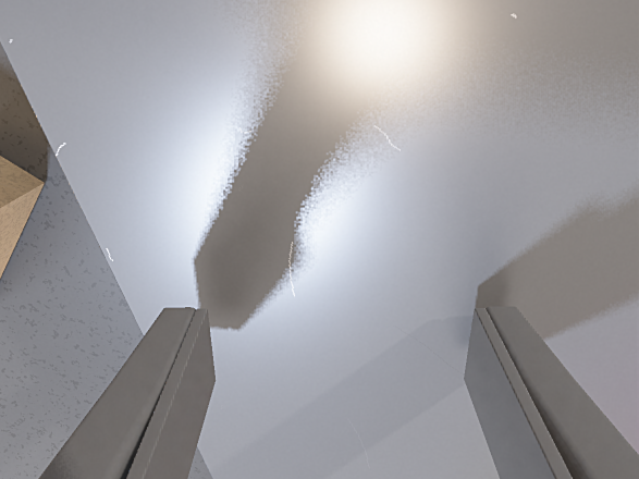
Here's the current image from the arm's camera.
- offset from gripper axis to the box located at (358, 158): right: 3 millimetres, then up: 32 millimetres
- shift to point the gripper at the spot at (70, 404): left: 88 millimetres, then down: 70 millimetres
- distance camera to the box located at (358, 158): 73 millimetres
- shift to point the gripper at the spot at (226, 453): left: 25 millimetres, then down: 38 millimetres
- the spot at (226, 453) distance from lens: 103 millimetres
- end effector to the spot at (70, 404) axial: 54 millimetres
